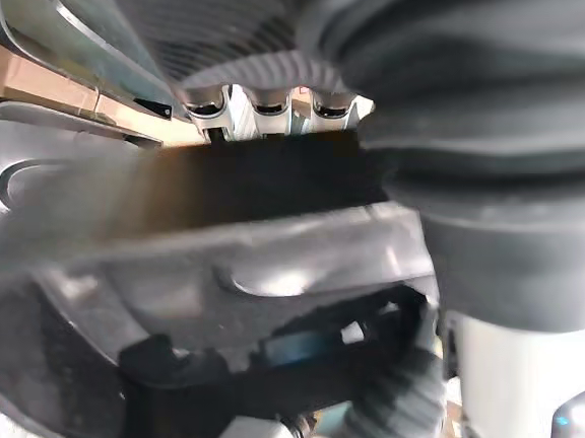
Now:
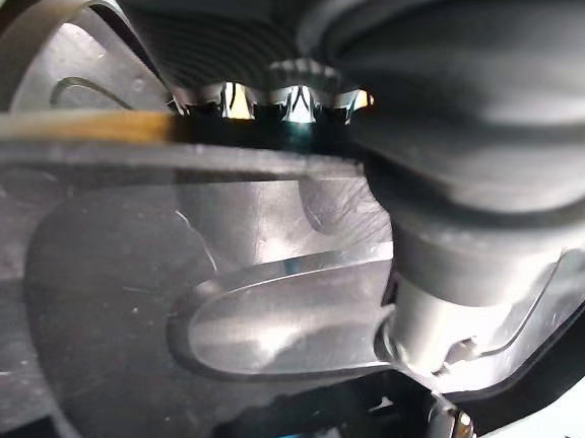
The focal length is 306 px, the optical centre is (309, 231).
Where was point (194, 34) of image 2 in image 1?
on the gripper
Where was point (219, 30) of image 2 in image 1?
on the gripper
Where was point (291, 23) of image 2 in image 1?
on the gripper
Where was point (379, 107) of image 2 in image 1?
on the gripper
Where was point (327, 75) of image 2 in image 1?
on the gripper
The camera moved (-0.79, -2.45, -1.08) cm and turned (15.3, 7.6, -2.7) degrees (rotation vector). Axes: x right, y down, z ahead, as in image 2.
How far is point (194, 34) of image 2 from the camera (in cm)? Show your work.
Match in image 1: it moves with the camera, so can't triangulate
Estimated depth: about 6.5 cm
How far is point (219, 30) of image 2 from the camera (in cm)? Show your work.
Match in image 1: it moves with the camera, so can't triangulate
Estimated depth: about 6.3 cm
